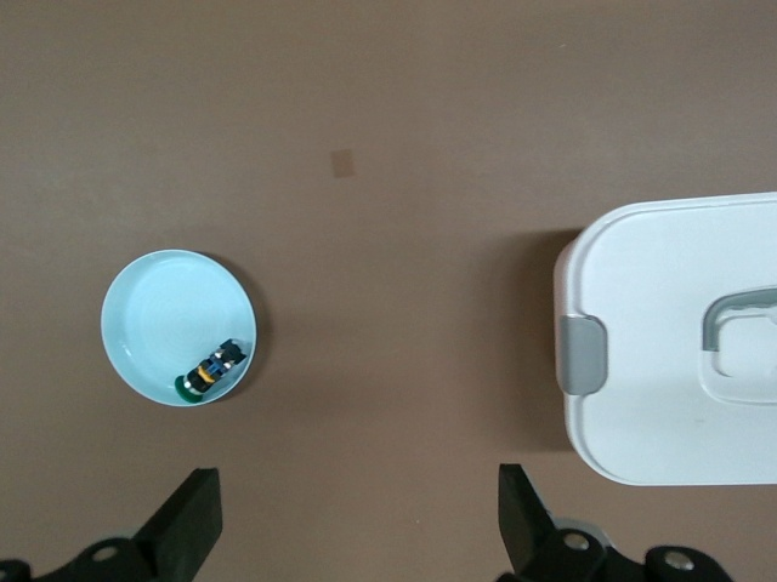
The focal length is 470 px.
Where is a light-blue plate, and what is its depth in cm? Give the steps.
Position in the image: (174, 306)
Opposite edges: (101, 327), (256, 327)
Size in pixels = 256 - 101 = 155 px
Actual size ~ 18.7 cm
Distance = focal length * actual size / size in pixels = 470 * 18.7 / 155 = 56.7 cm
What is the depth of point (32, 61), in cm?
53.3
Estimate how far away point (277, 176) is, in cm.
52.9
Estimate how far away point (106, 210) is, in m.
0.548
